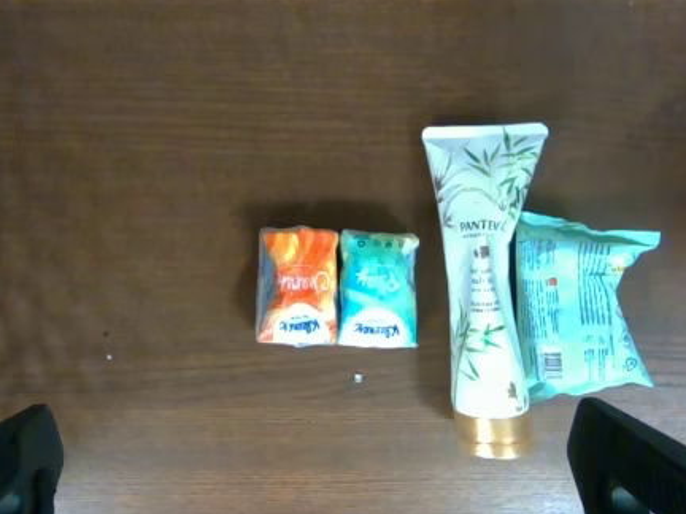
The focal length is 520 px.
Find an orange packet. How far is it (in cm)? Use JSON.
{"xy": [297, 278], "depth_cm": 32.7}
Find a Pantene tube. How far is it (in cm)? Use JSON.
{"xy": [481, 157], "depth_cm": 32.2}
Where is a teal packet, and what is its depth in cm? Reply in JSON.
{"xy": [378, 254], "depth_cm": 32.5}
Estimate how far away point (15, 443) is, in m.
0.081
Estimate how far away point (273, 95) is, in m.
0.351
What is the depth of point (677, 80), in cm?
35.9
